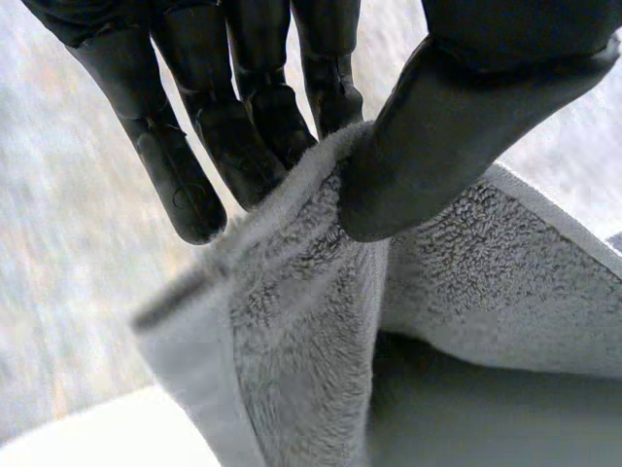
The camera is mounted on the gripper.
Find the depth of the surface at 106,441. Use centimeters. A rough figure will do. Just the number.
39
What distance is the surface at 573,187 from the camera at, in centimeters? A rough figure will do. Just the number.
73
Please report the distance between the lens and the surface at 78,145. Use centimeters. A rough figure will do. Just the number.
46
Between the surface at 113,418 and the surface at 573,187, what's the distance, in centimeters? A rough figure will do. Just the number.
85
